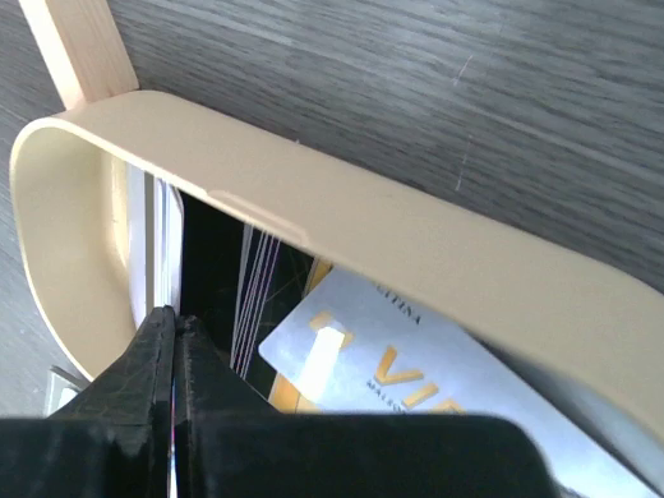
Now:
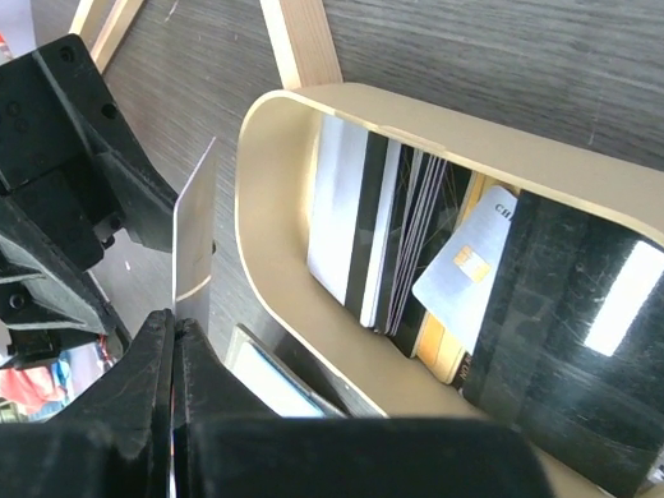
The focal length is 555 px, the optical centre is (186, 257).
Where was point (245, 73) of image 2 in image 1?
[6, 57]
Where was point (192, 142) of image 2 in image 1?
out of view
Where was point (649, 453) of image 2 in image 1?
out of view
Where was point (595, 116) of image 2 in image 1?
[463, 158]
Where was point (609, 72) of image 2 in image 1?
[480, 105]
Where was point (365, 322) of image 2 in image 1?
hidden
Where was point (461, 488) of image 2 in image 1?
on the gripper
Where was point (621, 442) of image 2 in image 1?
out of view
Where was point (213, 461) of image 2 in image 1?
on the gripper
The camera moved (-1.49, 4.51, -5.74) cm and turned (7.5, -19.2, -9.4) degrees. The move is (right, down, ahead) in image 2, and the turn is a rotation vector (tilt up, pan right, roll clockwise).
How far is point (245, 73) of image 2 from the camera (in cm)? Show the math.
Match in image 1: (6, 57)
Lens distortion: small
With the camera's turn undone = (6, 57) rotated by (-7.5, 19.2, 9.4) degrees = (227, 132)
Shift in y = 132 - 73 = 59 px
Pixels from centre = 132 - 257 = -125 px
Depth = (focal length · move down - pixels from centre · move ahead) / shift = (555 · 4.51 - (-125) · (-5.74)) / 59 = (2503.05 - 717.5) / 59 = 1785.55 / 59 = 30.3 cm
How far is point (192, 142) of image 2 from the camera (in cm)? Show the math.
Match in image 1: out of view, so can't triangulate
Depth by eye ≈ 38.6 cm
